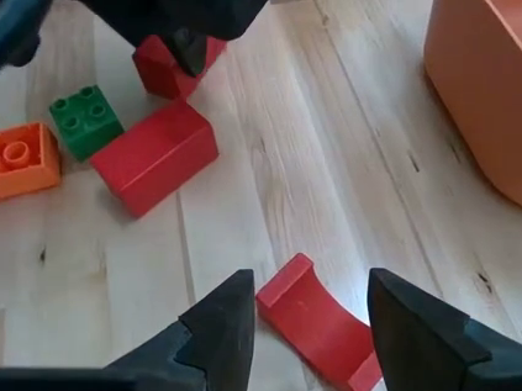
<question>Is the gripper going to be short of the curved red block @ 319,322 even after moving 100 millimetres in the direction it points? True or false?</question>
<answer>False.</answer>
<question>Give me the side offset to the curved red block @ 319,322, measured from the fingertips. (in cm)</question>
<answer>1.3 centimetres right.</answer>
